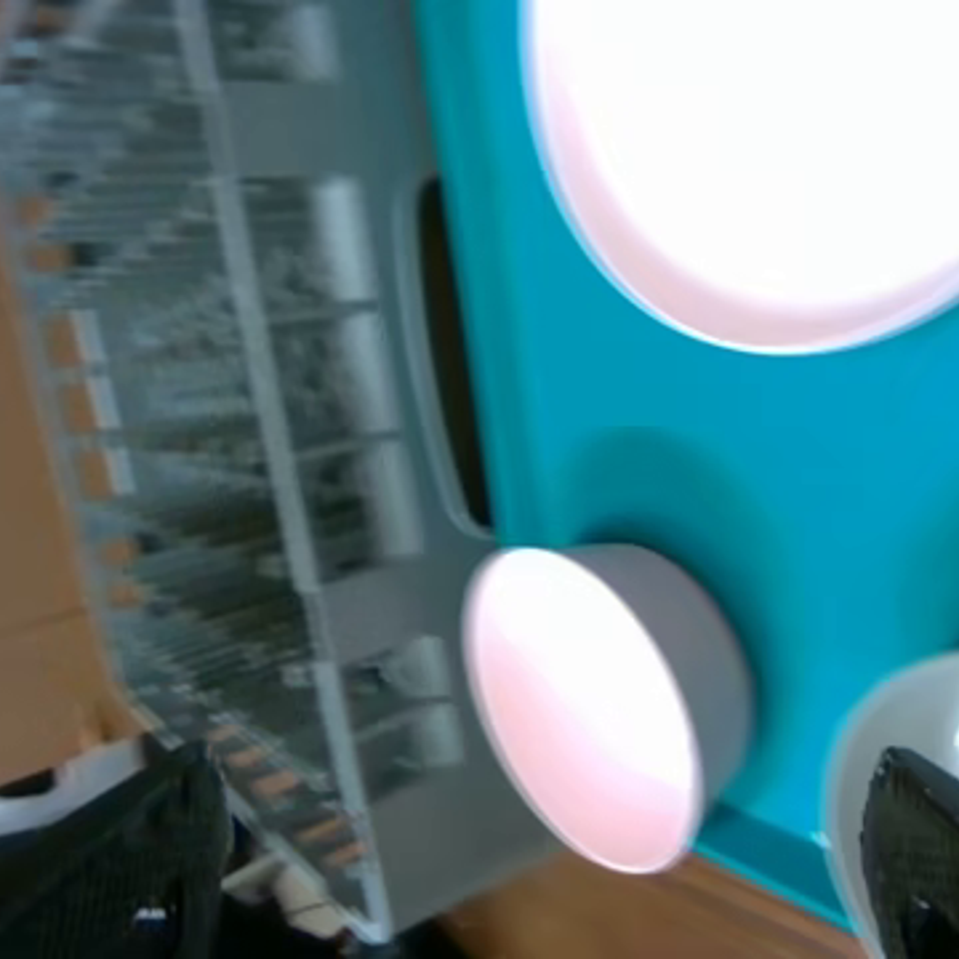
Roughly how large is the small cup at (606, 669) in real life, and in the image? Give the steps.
Real span ≈ 11.7 cm
Edge pixels: (600, 547), (618, 869)
Apparent span = √((618 − 600)² + (869 − 547)²) = 323 px
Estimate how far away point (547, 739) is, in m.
0.354
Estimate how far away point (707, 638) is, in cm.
28.4
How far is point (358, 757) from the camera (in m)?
0.351
